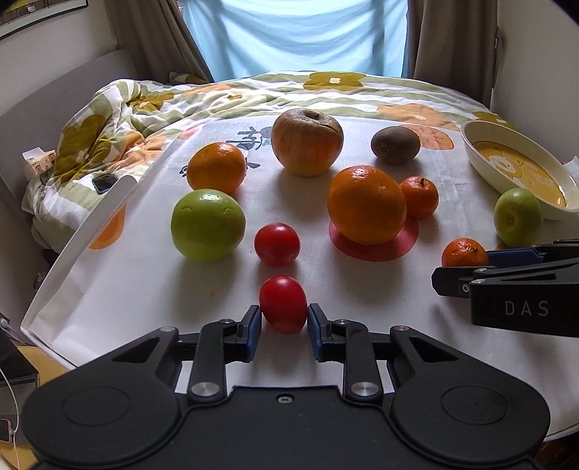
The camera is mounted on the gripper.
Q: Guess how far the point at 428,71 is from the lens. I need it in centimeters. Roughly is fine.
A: 109 cm.
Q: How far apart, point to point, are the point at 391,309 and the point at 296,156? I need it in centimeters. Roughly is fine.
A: I'd say 16 cm.
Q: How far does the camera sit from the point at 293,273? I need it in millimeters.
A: Around 195 mm.
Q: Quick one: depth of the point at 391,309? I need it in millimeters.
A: Roughly 168 mm from the viewpoint.
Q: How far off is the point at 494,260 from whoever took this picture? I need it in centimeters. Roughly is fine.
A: Around 15 cm.
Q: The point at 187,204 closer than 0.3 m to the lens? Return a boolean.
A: true
